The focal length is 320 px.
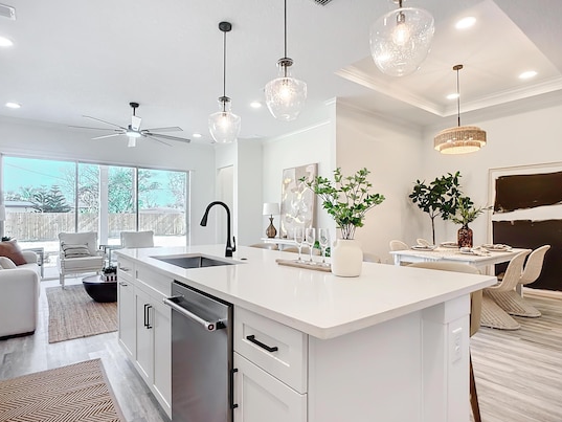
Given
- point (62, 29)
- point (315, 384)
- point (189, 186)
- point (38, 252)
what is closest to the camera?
point (315, 384)

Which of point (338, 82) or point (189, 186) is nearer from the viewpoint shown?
point (338, 82)

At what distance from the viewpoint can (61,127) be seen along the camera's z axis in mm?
6023

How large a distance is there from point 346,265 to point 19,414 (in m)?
2.17

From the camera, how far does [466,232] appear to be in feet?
13.4

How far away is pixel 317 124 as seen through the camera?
5.86 metres

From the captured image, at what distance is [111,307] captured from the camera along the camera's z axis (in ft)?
13.7

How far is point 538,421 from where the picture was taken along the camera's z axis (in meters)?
1.86

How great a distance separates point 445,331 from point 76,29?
3.60 m

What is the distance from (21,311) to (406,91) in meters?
5.40

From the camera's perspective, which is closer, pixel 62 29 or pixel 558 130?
pixel 62 29

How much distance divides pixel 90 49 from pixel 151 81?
84 cm

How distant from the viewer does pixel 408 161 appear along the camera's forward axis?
5.88 metres

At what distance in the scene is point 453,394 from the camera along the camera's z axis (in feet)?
4.19

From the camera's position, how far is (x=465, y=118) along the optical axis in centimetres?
565

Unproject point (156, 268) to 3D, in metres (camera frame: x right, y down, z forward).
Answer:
(-0.72, 0.33, 1.84)

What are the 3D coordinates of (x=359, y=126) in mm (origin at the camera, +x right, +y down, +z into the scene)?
(1200, -1296, 5013)

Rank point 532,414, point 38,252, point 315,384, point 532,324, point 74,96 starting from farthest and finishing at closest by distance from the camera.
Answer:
point 38,252
point 74,96
point 532,324
point 532,414
point 315,384

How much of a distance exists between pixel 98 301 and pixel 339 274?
4108mm

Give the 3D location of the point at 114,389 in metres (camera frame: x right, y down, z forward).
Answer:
(-1.17, 1.25, 2.21)

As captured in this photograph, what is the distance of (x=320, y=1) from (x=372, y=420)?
8.94ft

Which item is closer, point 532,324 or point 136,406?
point 136,406

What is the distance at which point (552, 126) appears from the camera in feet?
15.8
